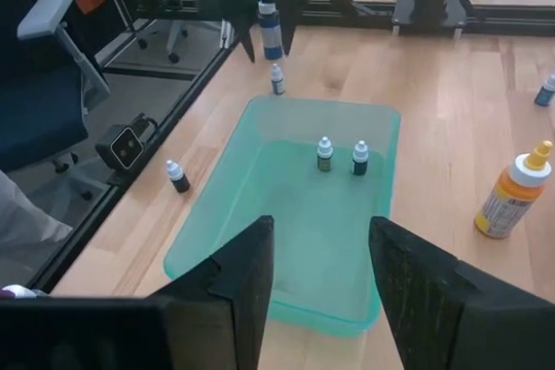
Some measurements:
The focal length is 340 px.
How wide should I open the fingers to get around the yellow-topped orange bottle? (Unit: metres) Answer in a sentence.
A gripper closing on the yellow-topped orange bottle needs an opening of about 0.034 meters.

